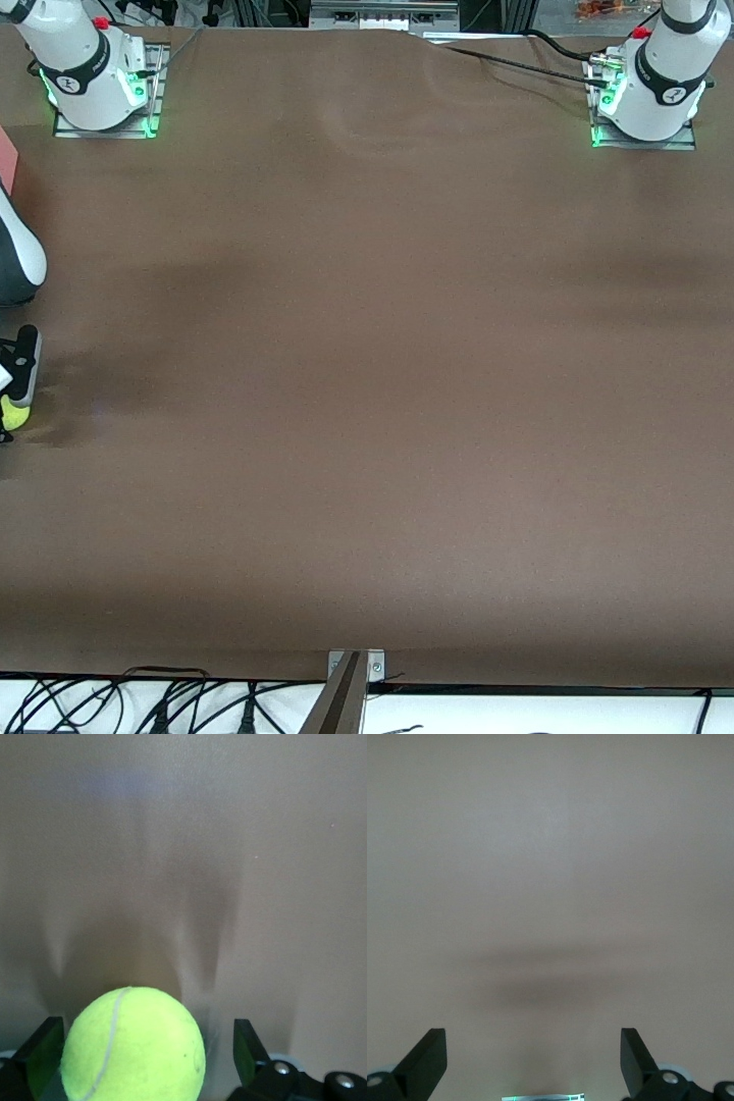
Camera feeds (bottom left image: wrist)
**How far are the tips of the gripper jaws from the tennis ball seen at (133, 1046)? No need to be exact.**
34 mm

